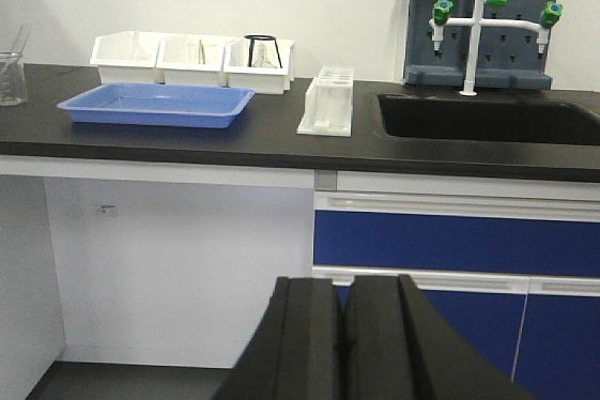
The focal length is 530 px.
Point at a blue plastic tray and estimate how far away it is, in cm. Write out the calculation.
Location: (134, 110)
Edges: (68, 100), (243, 108)
Size in pixels = √((243 − 68)² + (108 − 100)²) = 175 px
Real size ≈ 33.2 cm
Distance = focal length × real size / size in pixels = 530 × 33.2 / 175 = 100.5 cm
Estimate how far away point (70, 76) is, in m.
1.405
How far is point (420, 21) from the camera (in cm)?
148.0
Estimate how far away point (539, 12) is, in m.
1.471
